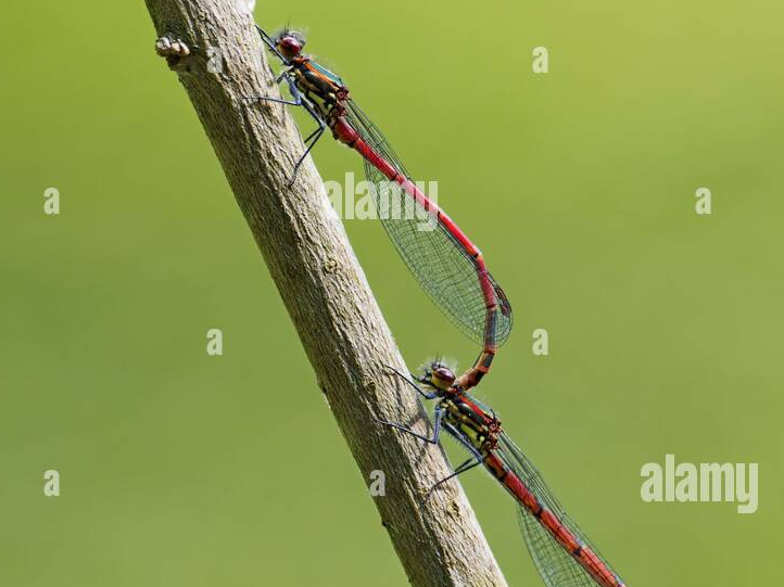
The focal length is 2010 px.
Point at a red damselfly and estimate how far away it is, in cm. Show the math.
Location: (397, 202)
Edges: (264, 29), (500, 344)
Size in pixels = sqrt((500 - 264)^2 + (344 - 29)^2) = 394 px
Real size: about 3.2 cm
Depth = focal length * real size / size in pixels = 2010 * 3.2 / 394 = 16.3 cm
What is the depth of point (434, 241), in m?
0.164
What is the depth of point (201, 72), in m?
0.125
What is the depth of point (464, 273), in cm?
16.4
